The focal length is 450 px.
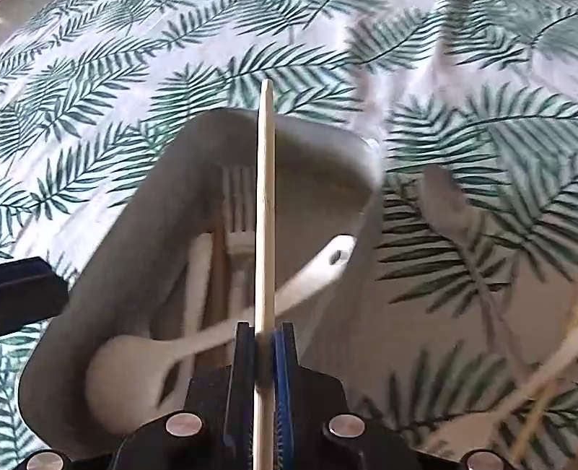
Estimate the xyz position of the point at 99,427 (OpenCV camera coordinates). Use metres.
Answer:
(-0.101, 0.104, 0.208)

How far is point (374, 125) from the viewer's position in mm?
294

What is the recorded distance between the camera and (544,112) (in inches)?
10.92

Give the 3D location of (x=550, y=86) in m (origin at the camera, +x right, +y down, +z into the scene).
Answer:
(0.204, -0.114, 0.289)

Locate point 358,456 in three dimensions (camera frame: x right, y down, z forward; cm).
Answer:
(1.3, 4.1, 7.5)

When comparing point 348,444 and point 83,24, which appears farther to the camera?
point 83,24

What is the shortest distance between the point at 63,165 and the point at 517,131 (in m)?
0.35

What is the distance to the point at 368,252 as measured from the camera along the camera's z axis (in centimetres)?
22.9

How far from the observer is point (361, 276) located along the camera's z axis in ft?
0.75

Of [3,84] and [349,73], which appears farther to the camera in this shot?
[3,84]

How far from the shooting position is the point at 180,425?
8.1cm

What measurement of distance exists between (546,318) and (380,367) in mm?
94

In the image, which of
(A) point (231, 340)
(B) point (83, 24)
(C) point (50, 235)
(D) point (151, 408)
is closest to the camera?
(D) point (151, 408)

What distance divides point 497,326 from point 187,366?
0.519 feet

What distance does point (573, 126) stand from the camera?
0.27 metres

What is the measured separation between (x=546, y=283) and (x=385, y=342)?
97mm

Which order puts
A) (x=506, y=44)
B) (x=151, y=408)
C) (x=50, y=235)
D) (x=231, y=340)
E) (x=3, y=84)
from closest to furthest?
(x=151, y=408)
(x=231, y=340)
(x=50, y=235)
(x=506, y=44)
(x=3, y=84)

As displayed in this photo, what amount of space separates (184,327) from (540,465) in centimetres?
19.7

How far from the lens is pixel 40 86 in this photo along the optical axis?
41.8 cm

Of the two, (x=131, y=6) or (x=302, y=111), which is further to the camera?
(x=131, y=6)

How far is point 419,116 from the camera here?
293mm

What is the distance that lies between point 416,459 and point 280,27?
1.273 ft

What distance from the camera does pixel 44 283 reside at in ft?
0.49
